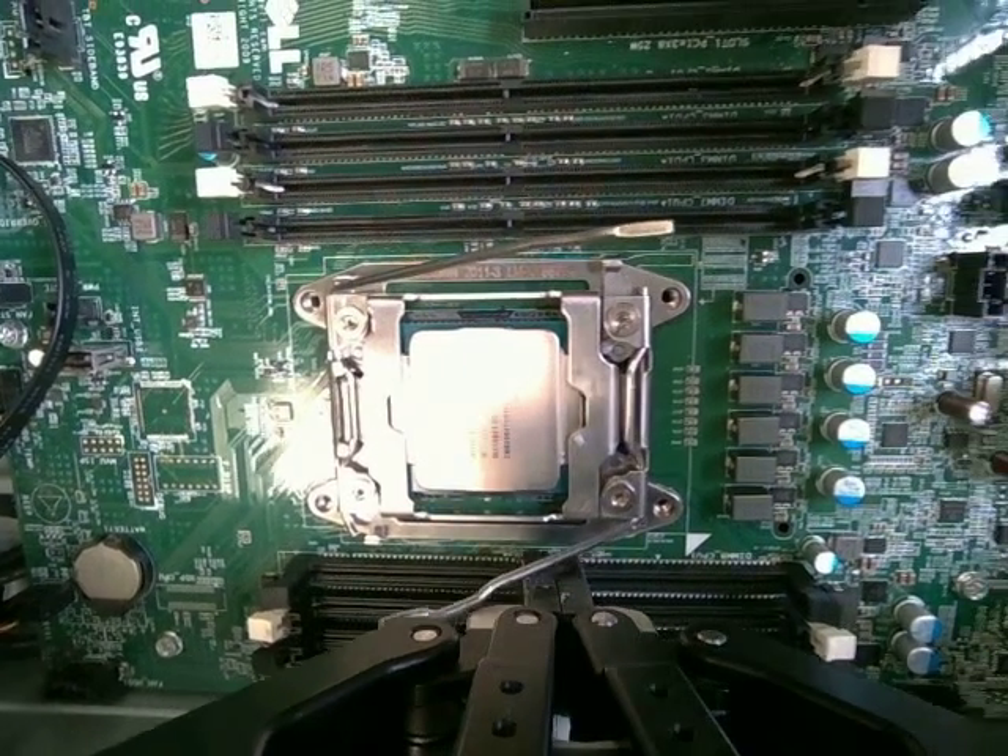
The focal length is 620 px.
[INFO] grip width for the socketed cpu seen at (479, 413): 1.6in.
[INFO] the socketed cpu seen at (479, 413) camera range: 6.3in.
